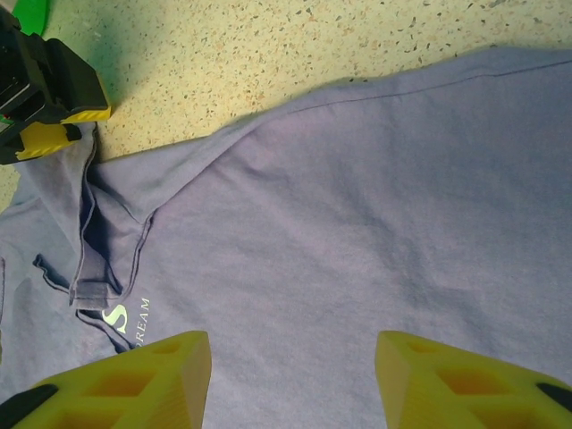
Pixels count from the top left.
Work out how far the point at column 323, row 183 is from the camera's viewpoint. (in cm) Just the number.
20.2

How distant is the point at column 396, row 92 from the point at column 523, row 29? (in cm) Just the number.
6.0

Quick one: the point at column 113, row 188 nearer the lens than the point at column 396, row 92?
No.

